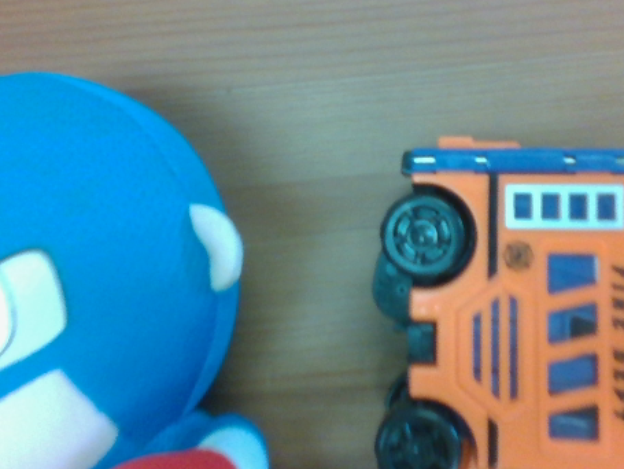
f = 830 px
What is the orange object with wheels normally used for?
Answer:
Playing with, as a toy
What is the distance between the camera and the spot at (99, 124)? I need it in inches.
Answer:
6.5
Need to know if the spot at (458, 137) is further from the camera than the spot at (40, 211). Yes or no?
Answer:
Yes
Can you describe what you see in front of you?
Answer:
A blue plush toy with white patches and a bit of red is partly visible on the left, and an orange toy vehicle with black wheels and blue parts is on the right. Both are cut off by the edges of the view. They are on a brown surface with a wood grain.
Is the toy car at (527, 340) more than 3.6 inches from where the picture was taken? Yes or no?
Answer:
Yes
Depth of the spot at (133, 424) from the viewer? I need it in inches.
Answer:
6.5
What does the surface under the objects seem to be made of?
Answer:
Wood, or something wood-like
